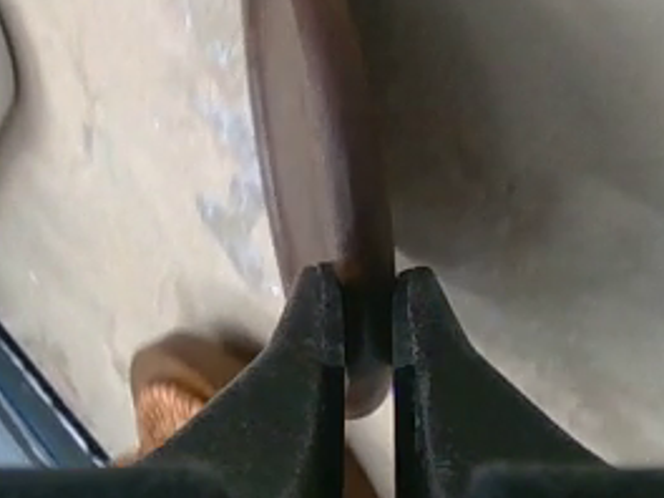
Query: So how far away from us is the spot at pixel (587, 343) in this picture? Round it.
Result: ~17 centimeters
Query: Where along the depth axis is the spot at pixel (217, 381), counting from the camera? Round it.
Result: ~27 centimeters
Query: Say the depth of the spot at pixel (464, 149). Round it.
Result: ~18 centimeters
